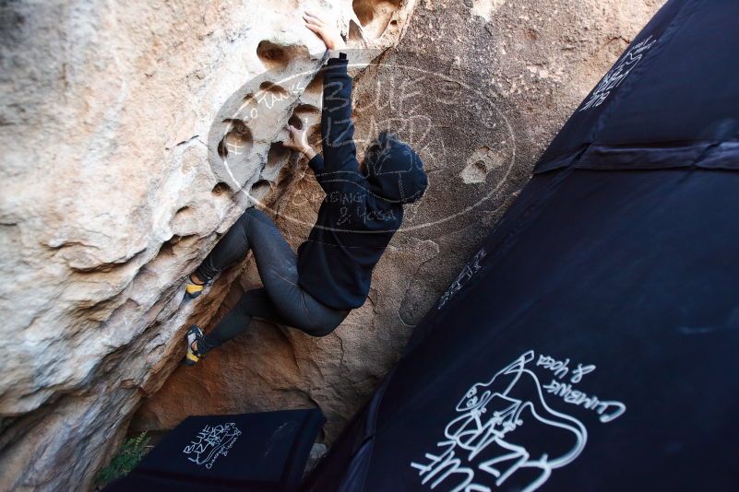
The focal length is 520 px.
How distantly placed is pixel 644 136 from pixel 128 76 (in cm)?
122

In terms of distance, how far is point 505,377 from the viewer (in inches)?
42.0

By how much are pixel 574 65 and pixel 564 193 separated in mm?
743

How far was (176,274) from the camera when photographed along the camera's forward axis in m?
1.41

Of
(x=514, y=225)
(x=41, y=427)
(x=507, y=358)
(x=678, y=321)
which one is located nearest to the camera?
(x=678, y=321)

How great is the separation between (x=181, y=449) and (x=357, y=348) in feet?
2.49

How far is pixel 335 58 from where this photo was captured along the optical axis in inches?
56.1

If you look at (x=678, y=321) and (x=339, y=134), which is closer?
(x=678, y=321)

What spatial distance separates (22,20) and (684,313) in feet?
3.98

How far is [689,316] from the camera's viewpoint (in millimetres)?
845

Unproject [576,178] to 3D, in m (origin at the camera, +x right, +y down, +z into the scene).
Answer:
(0.60, -0.20, 1.49)

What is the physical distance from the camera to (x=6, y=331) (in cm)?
100

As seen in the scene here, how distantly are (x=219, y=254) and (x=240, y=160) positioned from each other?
317 mm

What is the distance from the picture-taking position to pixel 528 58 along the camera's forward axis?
1924 mm

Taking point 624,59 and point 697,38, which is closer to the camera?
point 697,38

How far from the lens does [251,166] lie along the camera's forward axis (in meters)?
1.43

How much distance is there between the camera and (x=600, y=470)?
0.77 m

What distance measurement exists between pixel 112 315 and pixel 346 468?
2.33ft

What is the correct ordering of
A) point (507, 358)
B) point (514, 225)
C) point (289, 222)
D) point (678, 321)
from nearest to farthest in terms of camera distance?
point (678, 321) → point (507, 358) → point (514, 225) → point (289, 222)

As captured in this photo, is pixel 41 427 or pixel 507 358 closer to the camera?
pixel 507 358

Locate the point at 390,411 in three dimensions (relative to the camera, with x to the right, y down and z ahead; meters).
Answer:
(0.06, 0.45, 1.40)

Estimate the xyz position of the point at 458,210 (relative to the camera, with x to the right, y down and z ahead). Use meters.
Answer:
(0.36, -0.14, 2.06)

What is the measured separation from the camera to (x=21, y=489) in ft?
4.41
